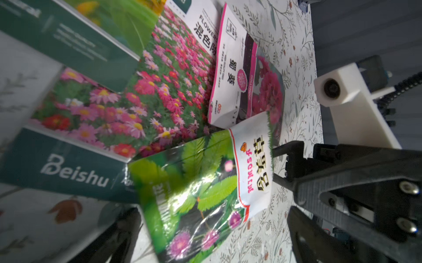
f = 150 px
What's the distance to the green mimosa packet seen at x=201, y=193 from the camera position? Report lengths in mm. 115 mm.
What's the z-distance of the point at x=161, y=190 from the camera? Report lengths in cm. 9.9 cm.
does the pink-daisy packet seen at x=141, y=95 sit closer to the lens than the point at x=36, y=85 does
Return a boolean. False
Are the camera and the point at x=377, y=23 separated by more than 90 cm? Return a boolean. False
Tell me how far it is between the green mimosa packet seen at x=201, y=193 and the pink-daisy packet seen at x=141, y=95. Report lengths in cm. 8.0 cm.
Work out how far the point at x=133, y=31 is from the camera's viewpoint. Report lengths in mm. 95 mm.
